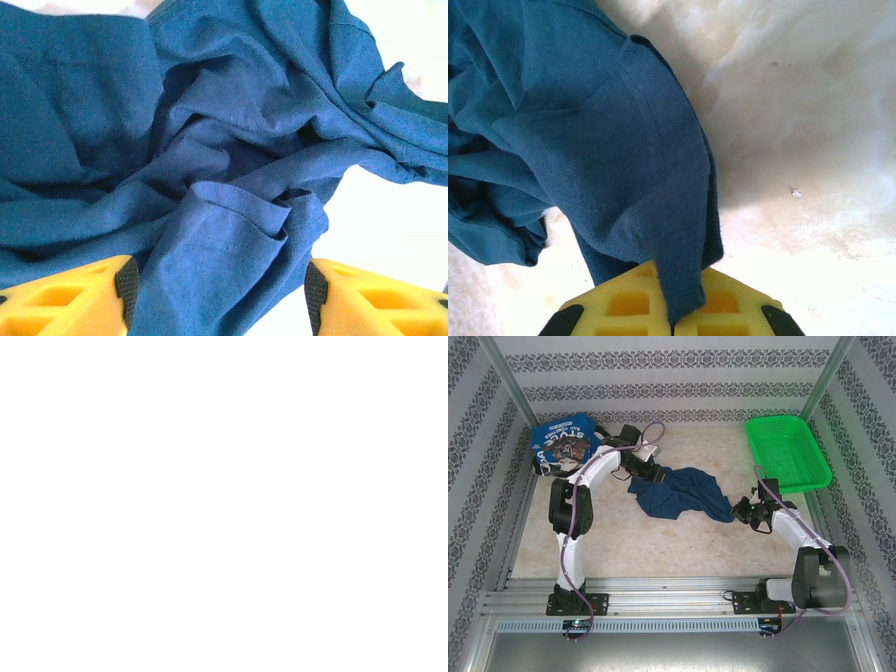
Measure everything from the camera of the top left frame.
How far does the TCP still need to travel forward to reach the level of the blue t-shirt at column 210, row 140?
10.4 centimetres
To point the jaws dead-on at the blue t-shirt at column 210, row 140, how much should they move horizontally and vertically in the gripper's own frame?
Left: 0.8 centimetres, then up: 0.9 centimetres
